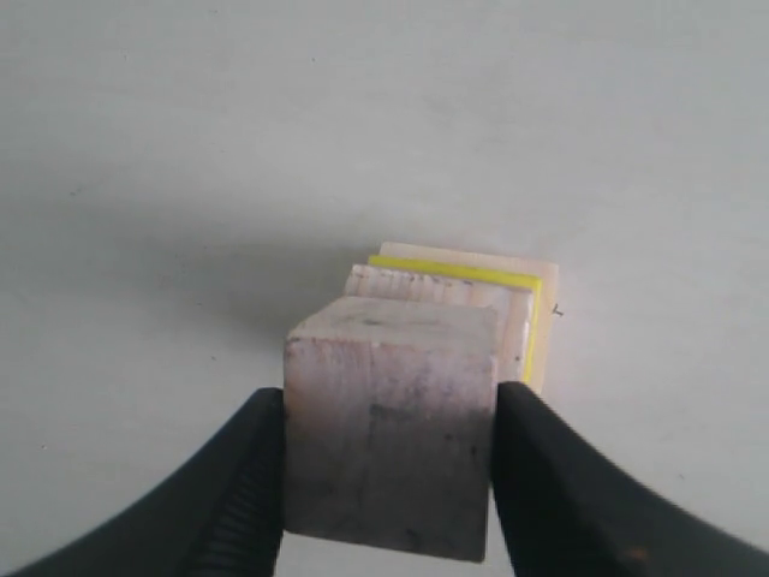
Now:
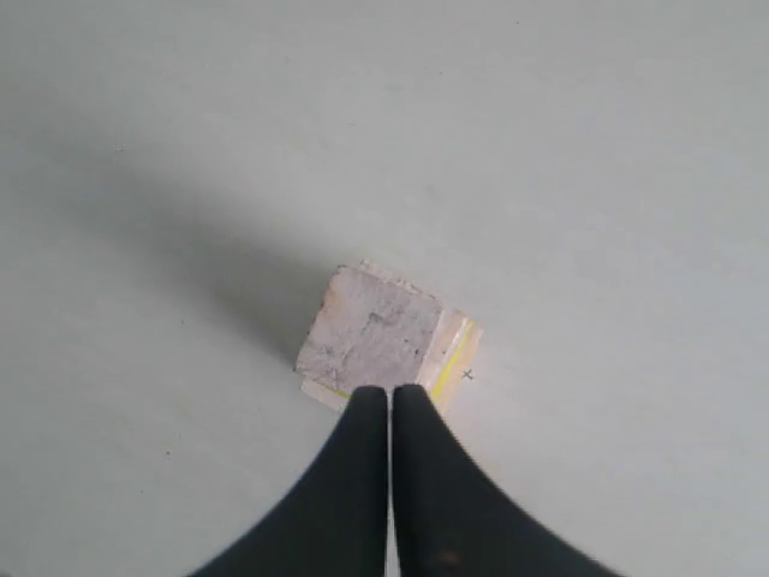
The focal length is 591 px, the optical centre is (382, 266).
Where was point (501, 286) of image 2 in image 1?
[562, 195]
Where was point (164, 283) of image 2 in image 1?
[171, 331]
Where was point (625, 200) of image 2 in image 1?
[690, 19]
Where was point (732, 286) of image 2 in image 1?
out of view
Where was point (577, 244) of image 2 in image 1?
[644, 104]
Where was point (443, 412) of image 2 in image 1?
[543, 377]
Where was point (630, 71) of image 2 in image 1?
out of view
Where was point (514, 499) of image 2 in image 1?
[667, 449]
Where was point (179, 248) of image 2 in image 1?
[172, 286]
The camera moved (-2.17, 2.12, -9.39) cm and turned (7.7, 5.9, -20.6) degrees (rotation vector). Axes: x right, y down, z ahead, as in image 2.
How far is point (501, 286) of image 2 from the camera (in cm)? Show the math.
Match in image 1: (562, 195)
Lens distortion: small
Corrected for the turn = (562, 195) rotated by (-7.7, -5.9, 20.6) degrees = (497, 329)
Parallax in y = 329 − 286 = 43 px
Pixels from centre = 329 − 266 = 63 px
Depth = (focal length × move down − pixels from centre × move ahead) / parallax = (591 × 2.12 − 63 × (-9.39)) / 43 = (1252.92 − (-591.57)) / 43 = 1844.49 / 43 = 42.9 cm
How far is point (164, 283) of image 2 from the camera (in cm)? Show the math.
Match in image 1: (171, 331)
Lens distortion: small
Corrected for the turn = (171, 331) rotated by (-7.7, -5.9, 20.6) degrees = (72, 321)
Parallax in x = 72 − 164 = -92 px
Pixels from centre = 72 − 382 = -310 px
Depth = (focal length × move right − pixels from centre × move ahead) / parallax = (591 × (-2.17) − (-310) × (-9.39)) / (-92) = (-1282.47 − 2910.9) / (-92) = -4193.37 / (-92) = 45.6 cm
